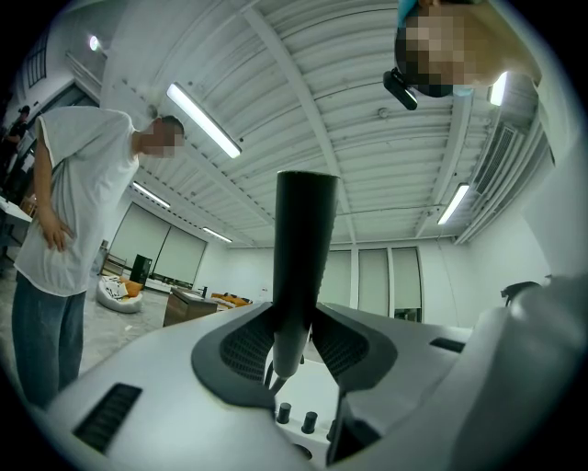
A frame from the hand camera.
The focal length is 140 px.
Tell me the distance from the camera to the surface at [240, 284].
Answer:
5.03 m
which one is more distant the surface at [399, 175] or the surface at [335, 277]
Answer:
the surface at [335, 277]
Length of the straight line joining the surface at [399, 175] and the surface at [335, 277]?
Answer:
3.02 m
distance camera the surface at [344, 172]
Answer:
2.01 m
